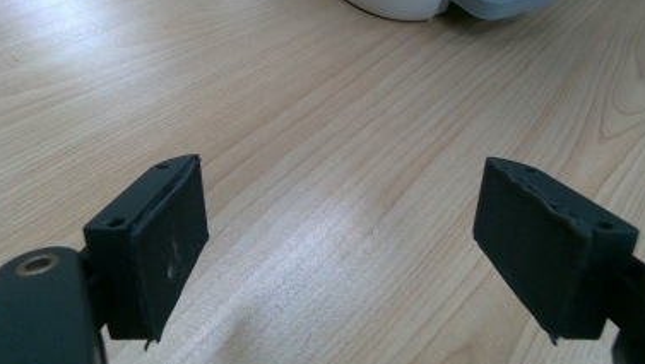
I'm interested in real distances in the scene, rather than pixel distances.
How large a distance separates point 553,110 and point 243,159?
0.169 metres

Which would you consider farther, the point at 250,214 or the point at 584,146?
the point at 584,146

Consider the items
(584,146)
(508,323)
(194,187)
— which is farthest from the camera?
(584,146)

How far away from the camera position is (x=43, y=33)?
21.3 centimetres

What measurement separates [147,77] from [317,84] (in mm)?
91

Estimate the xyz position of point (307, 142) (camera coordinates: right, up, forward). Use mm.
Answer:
(-8, 19, 179)

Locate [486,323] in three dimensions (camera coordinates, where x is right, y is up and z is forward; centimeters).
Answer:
(6.0, -5.2, 13.6)

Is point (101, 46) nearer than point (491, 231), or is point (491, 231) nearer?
point (491, 231)

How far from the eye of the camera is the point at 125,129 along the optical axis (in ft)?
0.579

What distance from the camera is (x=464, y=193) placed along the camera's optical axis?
169 millimetres

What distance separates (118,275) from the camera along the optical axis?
0.223 feet

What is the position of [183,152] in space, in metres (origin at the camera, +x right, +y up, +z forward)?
(-0.064, 0.013, 0.171)

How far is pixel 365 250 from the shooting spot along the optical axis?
0.492 feet

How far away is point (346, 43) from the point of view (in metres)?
0.226

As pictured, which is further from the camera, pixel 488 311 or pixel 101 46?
pixel 101 46

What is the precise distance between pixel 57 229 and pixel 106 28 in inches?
5.40

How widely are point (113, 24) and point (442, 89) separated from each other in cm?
19.9

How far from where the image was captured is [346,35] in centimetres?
23.1

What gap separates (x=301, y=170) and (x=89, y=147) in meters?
0.099

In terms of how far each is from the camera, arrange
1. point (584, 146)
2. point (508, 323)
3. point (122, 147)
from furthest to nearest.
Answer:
point (584, 146) > point (122, 147) > point (508, 323)

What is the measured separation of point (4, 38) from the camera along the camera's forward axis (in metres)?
0.208

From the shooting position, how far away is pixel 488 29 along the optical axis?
245mm

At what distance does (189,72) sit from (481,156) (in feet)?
0.524
